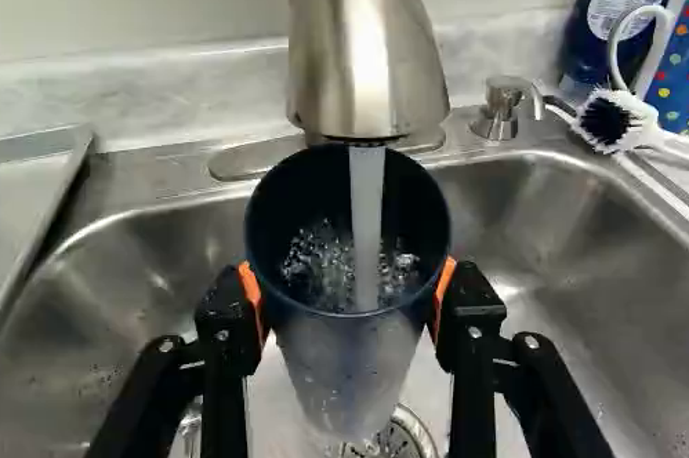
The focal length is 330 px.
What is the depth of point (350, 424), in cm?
17.0
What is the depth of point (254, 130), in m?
0.41
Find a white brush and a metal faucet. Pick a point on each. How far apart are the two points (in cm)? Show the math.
White brush: pixel (613, 120), depth ≈ 32.8 cm
Metal faucet: pixel (506, 90), depth ≈ 34.0 cm
Gap in the image plane ≈ 10.9 cm
Depth gap = 34.0 - 32.8 = 1.2 cm
Distance = √(gap in the image plane² + depth gap²) = √(10.9² + 1.2²) = 11.0 cm
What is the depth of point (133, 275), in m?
0.33
